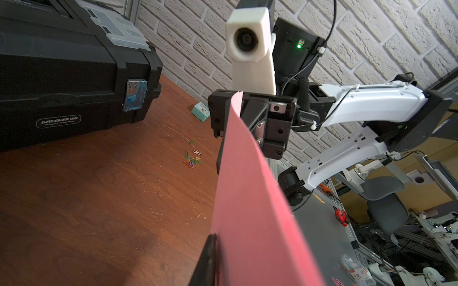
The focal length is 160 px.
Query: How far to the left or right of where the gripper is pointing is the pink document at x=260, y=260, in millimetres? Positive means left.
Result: -10
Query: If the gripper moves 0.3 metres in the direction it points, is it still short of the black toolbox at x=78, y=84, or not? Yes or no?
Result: no
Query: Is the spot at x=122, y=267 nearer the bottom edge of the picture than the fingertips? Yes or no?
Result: yes
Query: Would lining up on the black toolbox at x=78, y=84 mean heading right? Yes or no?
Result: no
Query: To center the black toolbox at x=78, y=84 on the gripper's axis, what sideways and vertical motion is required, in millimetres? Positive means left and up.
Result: [239, 55]
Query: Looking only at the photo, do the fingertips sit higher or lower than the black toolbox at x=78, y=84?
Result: lower
